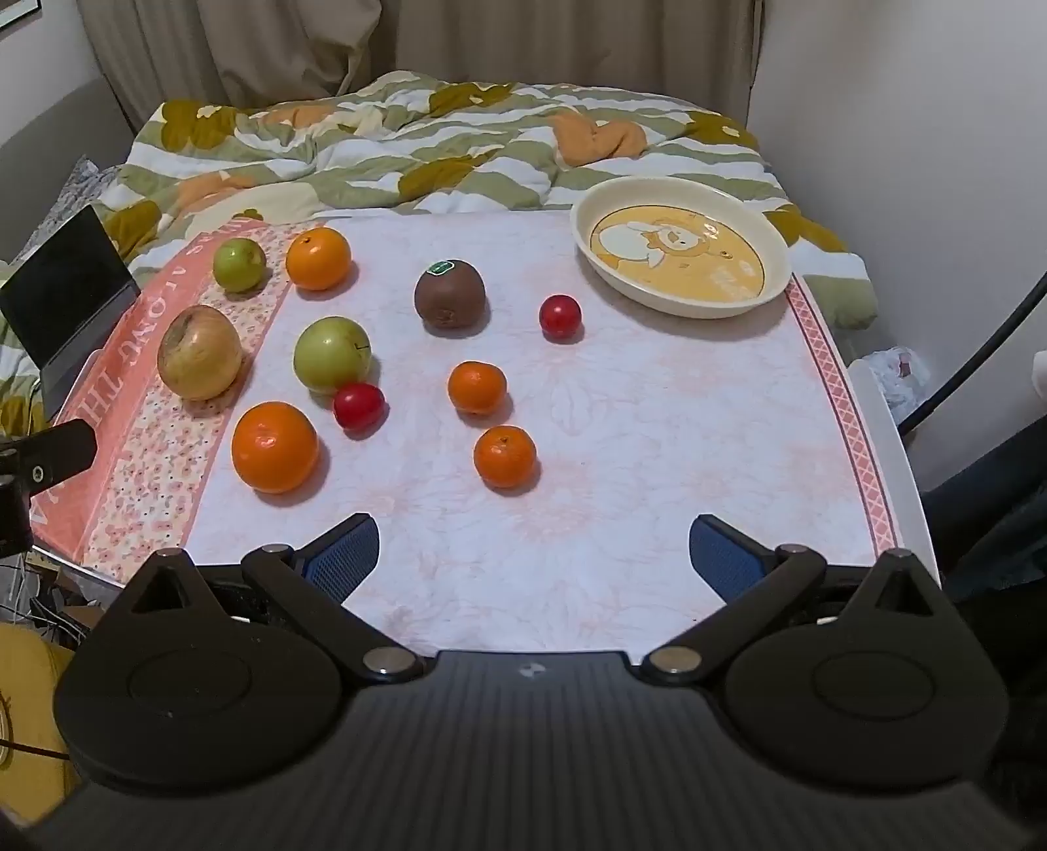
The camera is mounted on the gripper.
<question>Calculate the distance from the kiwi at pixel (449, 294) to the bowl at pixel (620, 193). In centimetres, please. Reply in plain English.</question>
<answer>Straight-line distance, the kiwi at pixel (449, 294) to the bowl at pixel (620, 193): 22.2 centimetres.</answer>
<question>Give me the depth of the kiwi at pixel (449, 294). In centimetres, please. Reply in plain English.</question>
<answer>Looking through the camera, the kiwi at pixel (449, 294) is about 34.1 centimetres away.</answer>
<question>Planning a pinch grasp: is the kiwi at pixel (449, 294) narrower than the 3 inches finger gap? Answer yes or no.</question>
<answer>yes</answer>
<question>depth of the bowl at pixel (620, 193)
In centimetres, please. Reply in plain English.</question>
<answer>The bowl at pixel (620, 193) appears at a camera distance of 44.6 centimetres.</answer>
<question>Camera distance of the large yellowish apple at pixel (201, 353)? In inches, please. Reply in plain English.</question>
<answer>Relative to the camera, the large yellowish apple at pixel (201, 353) sits at a depth of 11.4 inches.</answer>
